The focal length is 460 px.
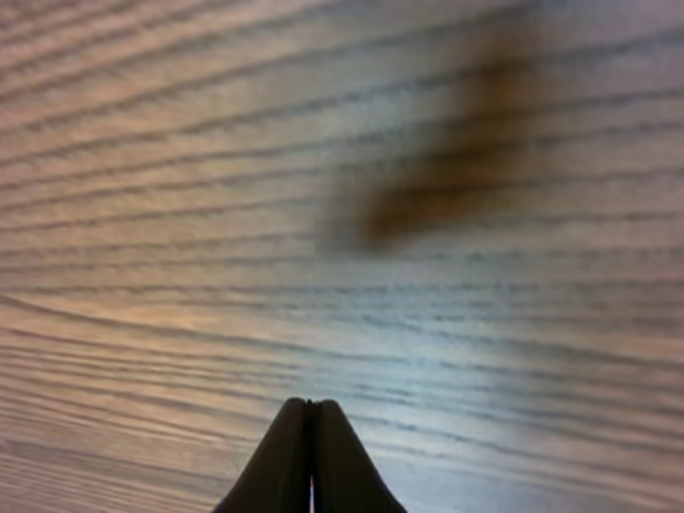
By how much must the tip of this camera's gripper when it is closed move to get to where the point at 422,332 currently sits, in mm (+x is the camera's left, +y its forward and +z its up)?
(-28, 32, 14)

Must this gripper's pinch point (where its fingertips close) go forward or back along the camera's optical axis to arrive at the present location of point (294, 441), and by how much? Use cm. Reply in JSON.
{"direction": "back", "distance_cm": 2.3}

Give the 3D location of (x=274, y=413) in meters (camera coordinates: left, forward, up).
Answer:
(0.022, 0.150, -0.051)

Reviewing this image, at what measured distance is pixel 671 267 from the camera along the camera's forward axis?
4.20 inches

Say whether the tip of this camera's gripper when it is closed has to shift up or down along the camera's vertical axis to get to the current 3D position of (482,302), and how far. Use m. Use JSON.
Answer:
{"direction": "up", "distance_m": 0.023}

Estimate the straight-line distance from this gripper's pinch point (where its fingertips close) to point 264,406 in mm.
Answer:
60

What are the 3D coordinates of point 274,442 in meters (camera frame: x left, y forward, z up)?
(0.011, 0.071, -0.029)

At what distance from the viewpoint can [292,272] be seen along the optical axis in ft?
0.416

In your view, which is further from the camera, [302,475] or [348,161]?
[348,161]

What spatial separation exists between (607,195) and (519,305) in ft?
0.105

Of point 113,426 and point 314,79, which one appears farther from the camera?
point 113,426

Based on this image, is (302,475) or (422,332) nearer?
(302,475)

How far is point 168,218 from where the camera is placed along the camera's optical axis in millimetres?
128

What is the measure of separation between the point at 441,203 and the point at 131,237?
89 mm

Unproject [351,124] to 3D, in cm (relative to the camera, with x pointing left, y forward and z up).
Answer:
(-0.2, 10.8, 3.1)

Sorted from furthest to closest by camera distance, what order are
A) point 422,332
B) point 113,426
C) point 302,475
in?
point 113,426 > point 422,332 > point 302,475

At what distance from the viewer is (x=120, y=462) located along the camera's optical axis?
178 mm

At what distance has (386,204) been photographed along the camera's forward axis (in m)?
0.114

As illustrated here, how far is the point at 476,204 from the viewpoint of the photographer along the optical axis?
0.360 ft

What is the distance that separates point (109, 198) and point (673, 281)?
0.477ft

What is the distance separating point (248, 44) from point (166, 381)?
0.363 feet

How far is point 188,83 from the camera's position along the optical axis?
0.112m

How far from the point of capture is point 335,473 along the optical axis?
0.206ft

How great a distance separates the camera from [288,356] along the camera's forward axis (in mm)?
139

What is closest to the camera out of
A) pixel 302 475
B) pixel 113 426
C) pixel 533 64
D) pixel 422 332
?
pixel 302 475

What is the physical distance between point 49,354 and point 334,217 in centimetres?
12.3

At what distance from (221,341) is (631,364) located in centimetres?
11.1
